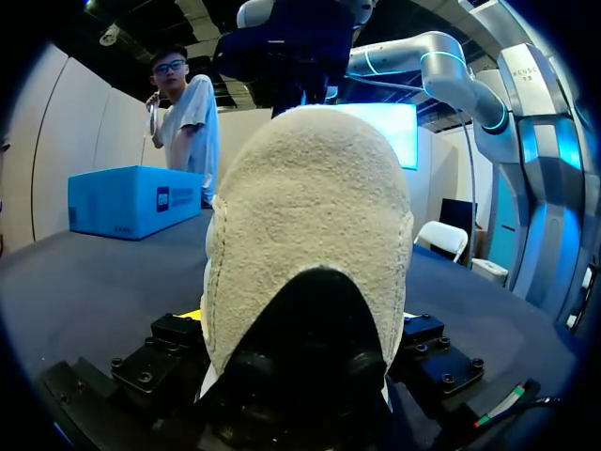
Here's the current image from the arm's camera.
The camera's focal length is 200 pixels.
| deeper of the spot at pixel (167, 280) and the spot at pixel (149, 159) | spot at pixel (149, 159) |
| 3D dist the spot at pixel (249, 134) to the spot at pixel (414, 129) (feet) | 6 |
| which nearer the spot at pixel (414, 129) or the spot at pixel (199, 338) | spot at pixel (199, 338) |
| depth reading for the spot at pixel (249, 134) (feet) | 7 |
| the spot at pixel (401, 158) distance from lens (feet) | 5 |
